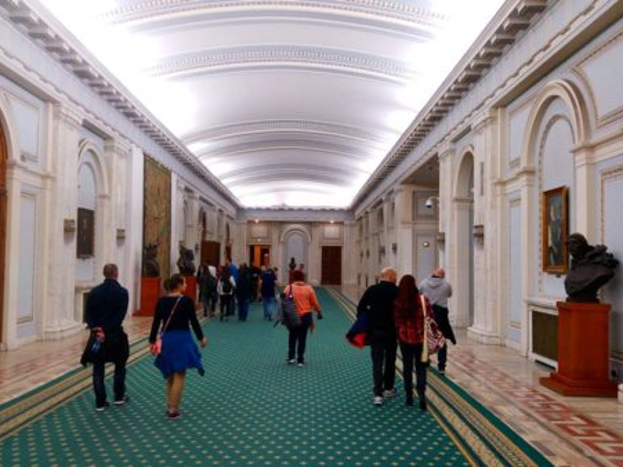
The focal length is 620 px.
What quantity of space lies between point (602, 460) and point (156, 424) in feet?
11.5

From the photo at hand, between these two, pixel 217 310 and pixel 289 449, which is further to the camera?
pixel 217 310

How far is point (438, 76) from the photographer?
13.2 meters

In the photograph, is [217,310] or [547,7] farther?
[217,310]

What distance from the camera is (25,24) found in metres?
8.84

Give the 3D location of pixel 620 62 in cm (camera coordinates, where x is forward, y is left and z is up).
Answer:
(637, -323, 178)

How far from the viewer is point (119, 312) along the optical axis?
19.2ft

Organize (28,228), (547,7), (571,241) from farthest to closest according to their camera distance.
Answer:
1. (28,228)
2. (547,7)
3. (571,241)

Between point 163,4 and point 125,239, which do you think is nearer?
point 163,4

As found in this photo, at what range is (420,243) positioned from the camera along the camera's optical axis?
754 inches

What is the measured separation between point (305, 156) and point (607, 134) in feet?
62.9

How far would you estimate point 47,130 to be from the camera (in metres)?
10.1

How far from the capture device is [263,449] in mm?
4590

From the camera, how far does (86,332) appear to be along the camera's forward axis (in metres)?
11.4

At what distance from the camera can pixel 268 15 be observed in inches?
447

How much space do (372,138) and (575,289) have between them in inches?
563

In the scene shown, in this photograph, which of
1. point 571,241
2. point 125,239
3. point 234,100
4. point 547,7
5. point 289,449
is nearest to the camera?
point 289,449

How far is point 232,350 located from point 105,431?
480cm

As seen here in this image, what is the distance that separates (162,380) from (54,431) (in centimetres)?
224

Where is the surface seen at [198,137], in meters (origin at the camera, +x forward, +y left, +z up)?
(19.74, 3.61, 3.06)

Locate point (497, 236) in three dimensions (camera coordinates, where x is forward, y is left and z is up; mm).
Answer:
(9952, -3027, -56)

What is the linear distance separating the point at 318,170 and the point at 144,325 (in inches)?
668

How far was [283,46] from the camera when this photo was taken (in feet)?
42.8
